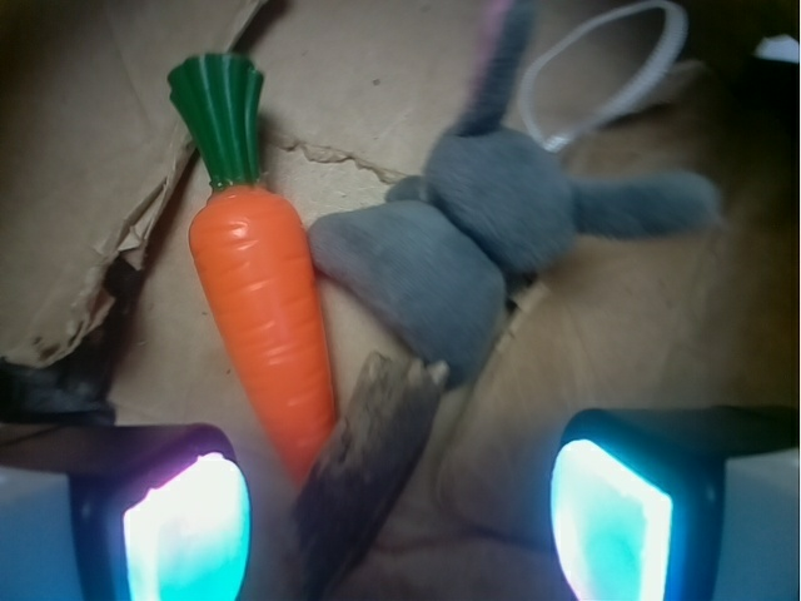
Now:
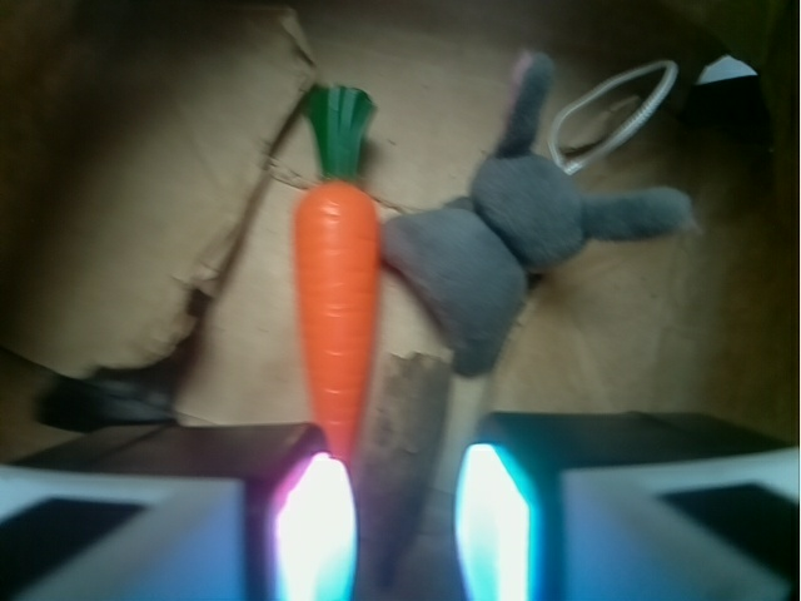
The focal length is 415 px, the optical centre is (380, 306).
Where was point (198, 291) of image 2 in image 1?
[122, 263]
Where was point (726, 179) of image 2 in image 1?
[777, 176]
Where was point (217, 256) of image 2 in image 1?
[146, 221]
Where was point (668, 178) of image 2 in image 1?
[711, 164]
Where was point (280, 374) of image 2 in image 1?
[225, 366]
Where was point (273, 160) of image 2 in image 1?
hidden
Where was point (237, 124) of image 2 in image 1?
[177, 44]
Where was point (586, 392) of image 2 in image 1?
[576, 409]
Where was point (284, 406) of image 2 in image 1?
[229, 402]
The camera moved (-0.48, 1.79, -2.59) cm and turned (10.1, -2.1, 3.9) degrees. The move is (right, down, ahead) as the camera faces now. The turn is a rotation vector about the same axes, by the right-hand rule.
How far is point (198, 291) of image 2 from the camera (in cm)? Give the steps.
Same point in image 1: (122, 263)
Lens distortion: too large to triangulate
Depth by eye ≈ 13.8 cm
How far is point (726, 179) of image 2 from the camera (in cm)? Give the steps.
Same point in image 1: (777, 176)
Lens distortion: too large to triangulate
Depth by eye ≈ 13.3 cm
